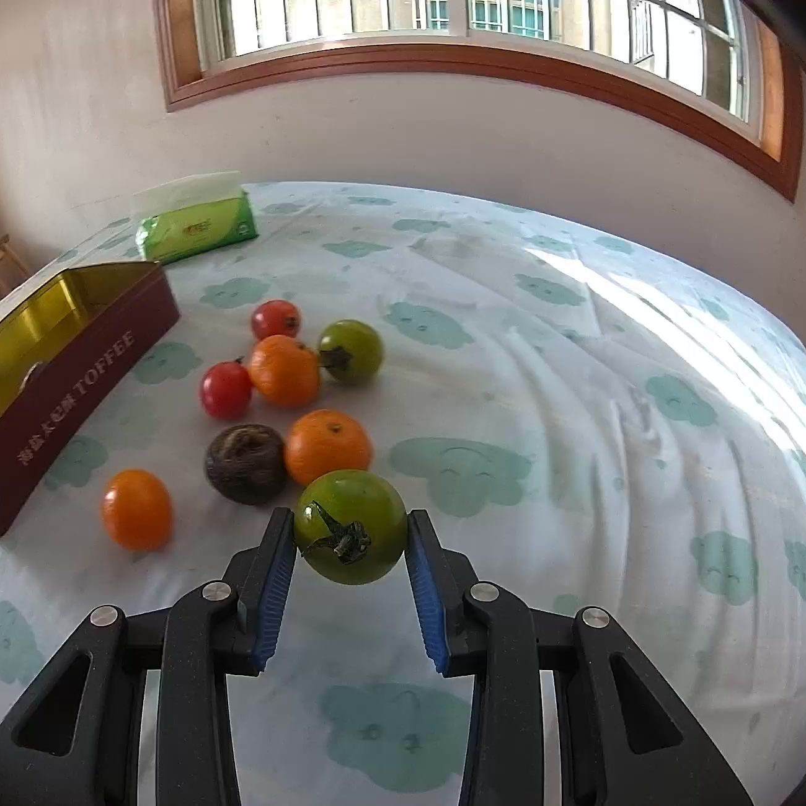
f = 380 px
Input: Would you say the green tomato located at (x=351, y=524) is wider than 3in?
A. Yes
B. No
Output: B.
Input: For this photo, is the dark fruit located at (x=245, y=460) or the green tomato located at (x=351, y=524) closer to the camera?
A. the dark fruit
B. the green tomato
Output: B.
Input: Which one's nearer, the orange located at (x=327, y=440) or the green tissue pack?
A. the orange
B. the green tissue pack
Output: A.
